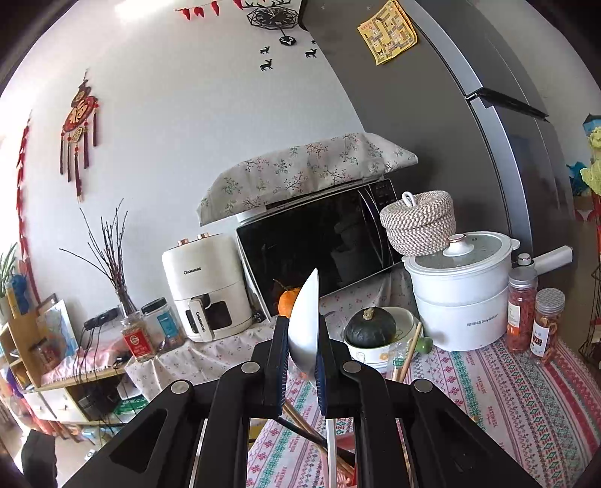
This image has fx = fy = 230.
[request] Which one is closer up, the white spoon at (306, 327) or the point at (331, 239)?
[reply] the white spoon at (306, 327)
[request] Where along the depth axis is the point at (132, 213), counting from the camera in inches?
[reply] 30.4 inches
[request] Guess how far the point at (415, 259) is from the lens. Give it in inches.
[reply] 16.9 inches
